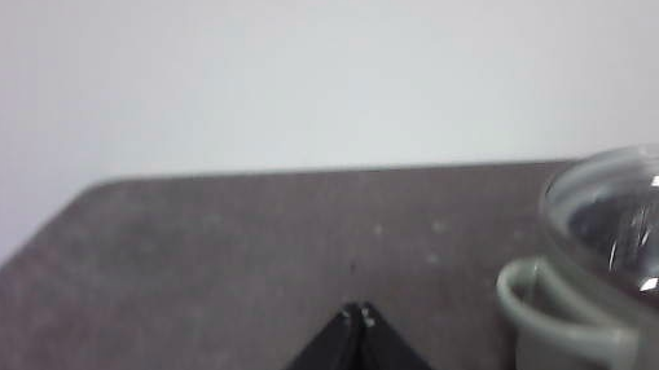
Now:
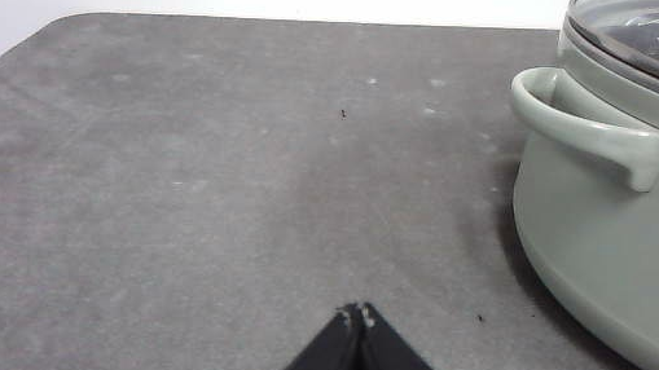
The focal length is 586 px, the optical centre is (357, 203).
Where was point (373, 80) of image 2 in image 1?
[379, 229]
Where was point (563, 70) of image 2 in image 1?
[544, 260]
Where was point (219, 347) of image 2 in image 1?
out of view
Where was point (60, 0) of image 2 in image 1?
[90, 170]
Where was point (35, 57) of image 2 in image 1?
[68, 230]
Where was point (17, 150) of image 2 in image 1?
[54, 333]
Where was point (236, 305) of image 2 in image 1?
out of view
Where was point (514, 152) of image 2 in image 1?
hidden
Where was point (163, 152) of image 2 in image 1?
[188, 324]
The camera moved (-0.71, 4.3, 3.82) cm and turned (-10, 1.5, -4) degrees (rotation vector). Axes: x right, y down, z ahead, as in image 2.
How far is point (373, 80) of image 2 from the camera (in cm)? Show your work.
In image 1: (379, 229)
Lens distortion: small
With the camera's turn undone = (379, 229) rotated by (10, -1.5, 4) degrees = (365, 127)
Disparity in y = 127 - 80 = 47 px
Pixels from centre = 127 - 203 = -76 px
Depth = (focal length * move down - pixels from centre * move ahead) / disparity = (586 * 4.3 - (-76) * 3.82) / 47 = (2519.8 - (-290.32)) / 47 = 2810.12 / 47 = 59.8 cm
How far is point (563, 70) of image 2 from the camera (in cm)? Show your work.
In image 1: (544, 260)
Lens distortion: small
With the camera's turn undone = (544, 260) rotated by (10, -1.5, 4) degrees = (526, 170)
Disparity in y = 170 - 70 = 100 px
Pixels from centre = 170 - 203 = -33 px
Depth = (focal length * move down - pixels from centre * move ahead) / disparity = (586 * 4.3 - (-33) * 3.82) / 100 = (2519.8 - (-126.06)) / 100 = 2645.86 / 100 = 26.5 cm
